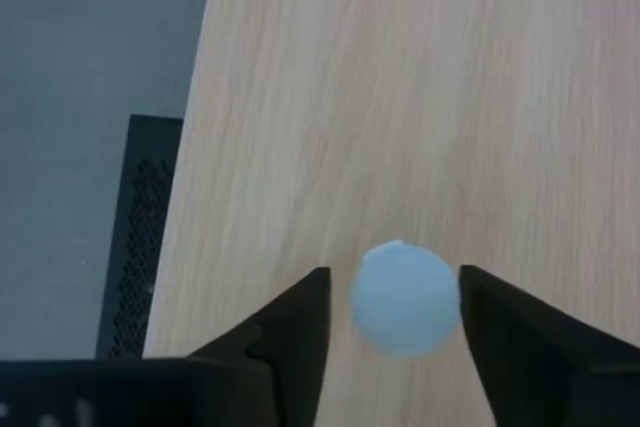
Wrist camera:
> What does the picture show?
A pale blue round object, possibly a bottle cap seen from above, sits between two black gripper fingers over a light wood-grain surface, with a grey floor and a dark patterned strip at the left.
> is the object located at (x=405, y=298) thinner than 4 centimetres across
Return a boolean.
true
